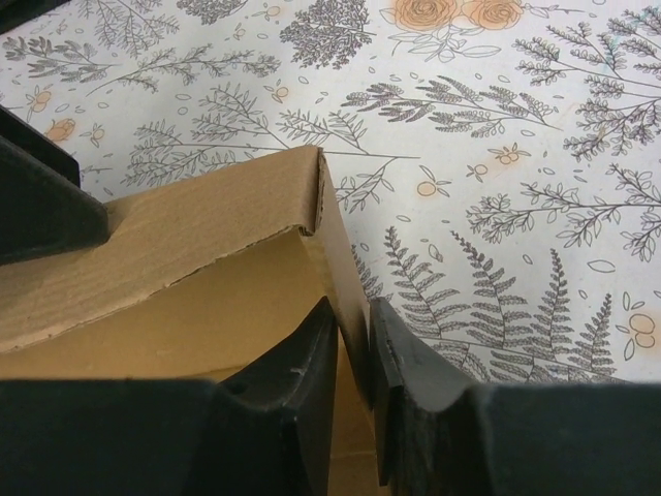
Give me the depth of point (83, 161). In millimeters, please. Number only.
273
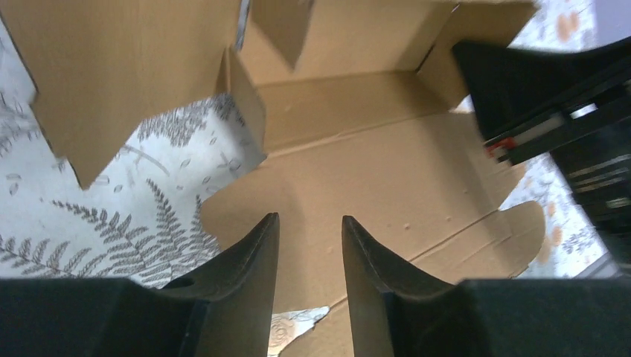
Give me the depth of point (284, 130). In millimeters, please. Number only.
195
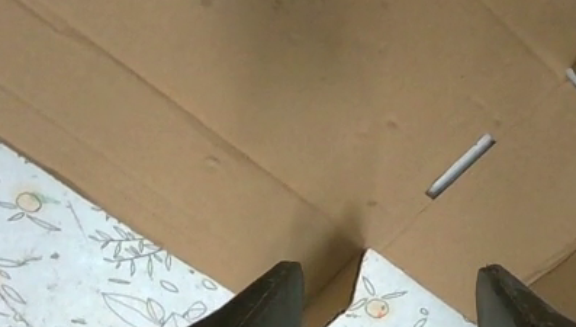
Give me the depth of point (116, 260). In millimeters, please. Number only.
246
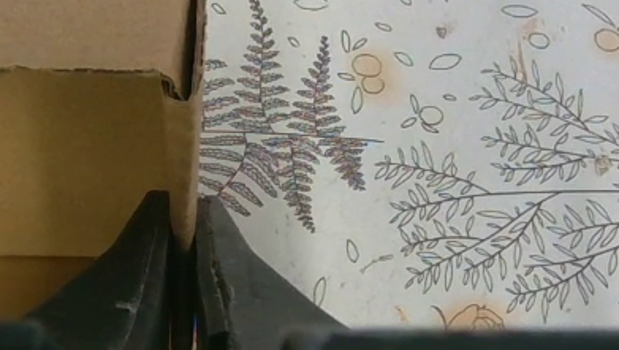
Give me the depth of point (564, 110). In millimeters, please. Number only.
223
